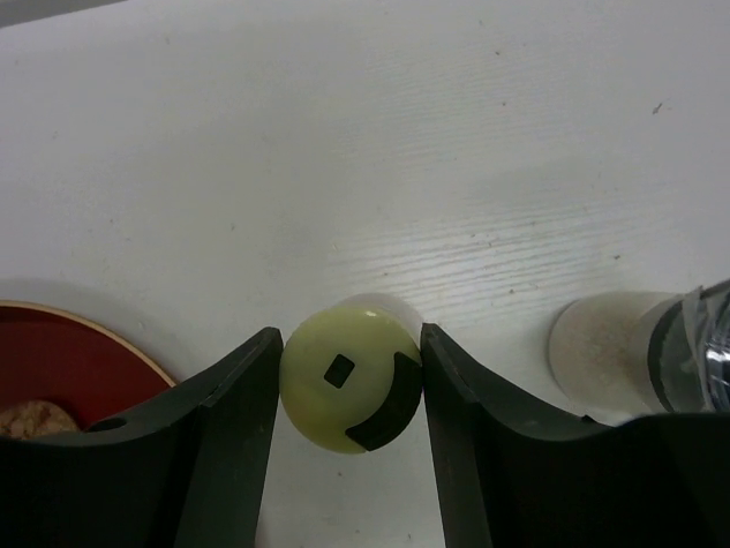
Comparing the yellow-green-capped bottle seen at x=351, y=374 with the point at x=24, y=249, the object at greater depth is the point at x=24, y=249.
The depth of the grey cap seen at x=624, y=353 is 17.1 centimetres.
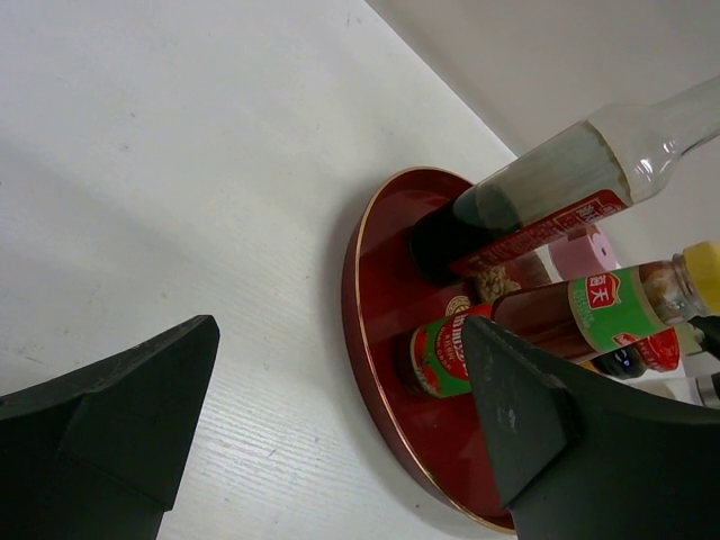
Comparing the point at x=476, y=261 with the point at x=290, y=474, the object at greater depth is the point at x=476, y=261.
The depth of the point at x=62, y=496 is 7.2 centimetres.
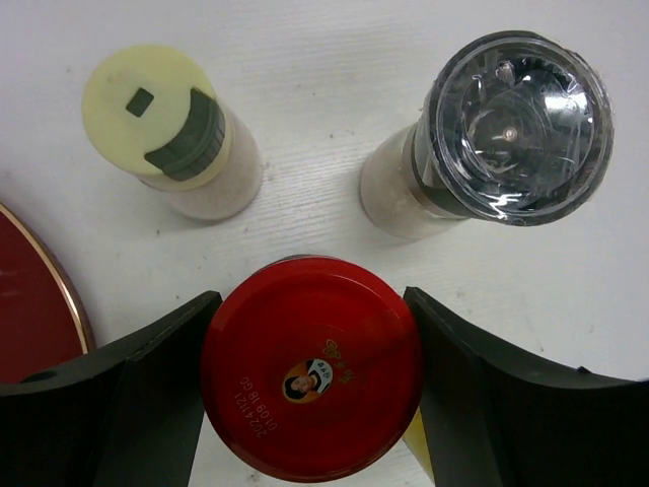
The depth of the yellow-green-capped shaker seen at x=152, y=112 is 13.9 centimetres.
